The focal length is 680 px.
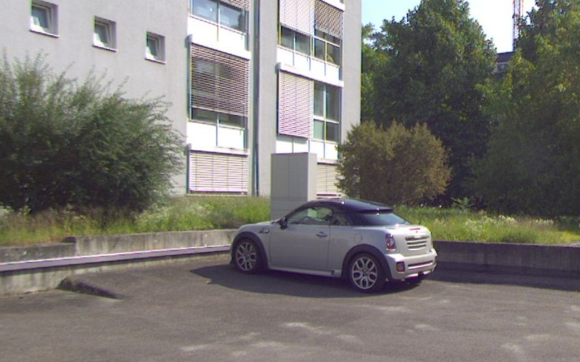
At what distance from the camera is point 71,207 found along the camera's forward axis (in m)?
13.1

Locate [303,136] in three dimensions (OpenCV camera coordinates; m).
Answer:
(0.60, -1.62, 25.92)

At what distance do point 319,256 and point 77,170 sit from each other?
4.22 metres

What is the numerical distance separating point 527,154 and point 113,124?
12072mm

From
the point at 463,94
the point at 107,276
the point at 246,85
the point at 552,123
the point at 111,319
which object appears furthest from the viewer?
the point at 463,94

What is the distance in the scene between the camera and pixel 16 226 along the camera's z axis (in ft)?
35.3

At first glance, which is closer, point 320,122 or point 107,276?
point 107,276

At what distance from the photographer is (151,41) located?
20.1 meters

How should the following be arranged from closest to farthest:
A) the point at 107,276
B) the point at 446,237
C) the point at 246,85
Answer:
the point at 107,276
the point at 446,237
the point at 246,85

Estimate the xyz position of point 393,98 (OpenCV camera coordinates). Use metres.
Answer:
(5.63, -4.32, 36.20)

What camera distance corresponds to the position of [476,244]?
1175cm

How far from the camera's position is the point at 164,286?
10.3 meters

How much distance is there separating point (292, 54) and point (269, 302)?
17.2m

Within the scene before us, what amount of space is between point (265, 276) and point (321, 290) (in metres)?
1.41

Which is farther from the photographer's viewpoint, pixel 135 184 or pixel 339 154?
pixel 339 154

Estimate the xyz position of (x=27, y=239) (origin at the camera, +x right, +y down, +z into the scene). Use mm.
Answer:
(-3832, 843, 10919)

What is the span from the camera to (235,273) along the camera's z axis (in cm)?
1170

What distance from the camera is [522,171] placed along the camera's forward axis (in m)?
19.5

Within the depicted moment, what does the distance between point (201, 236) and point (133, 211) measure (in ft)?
4.32

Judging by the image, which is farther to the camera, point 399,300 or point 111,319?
point 399,300

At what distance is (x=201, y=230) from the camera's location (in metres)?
13.4

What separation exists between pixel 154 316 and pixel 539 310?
4.80 meters

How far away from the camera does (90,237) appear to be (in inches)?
447
